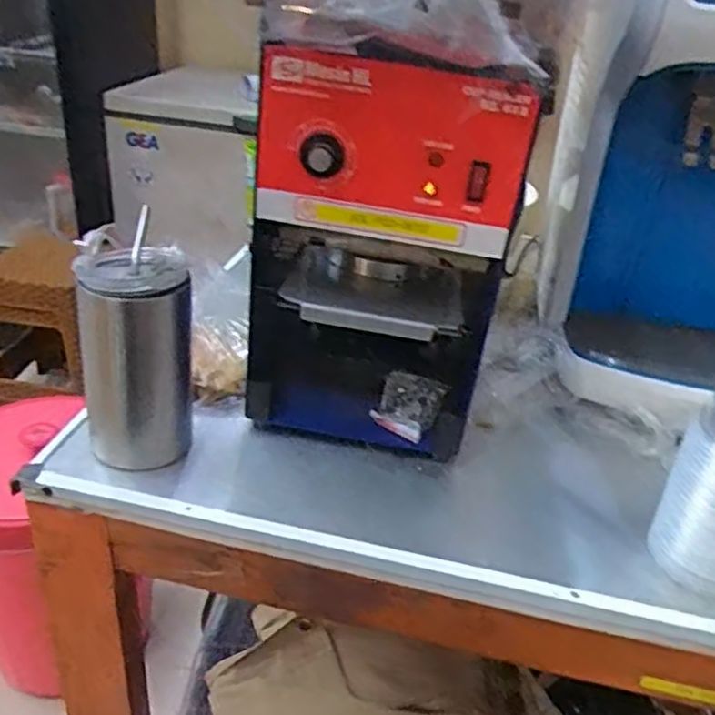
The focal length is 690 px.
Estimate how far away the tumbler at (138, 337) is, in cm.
58.0
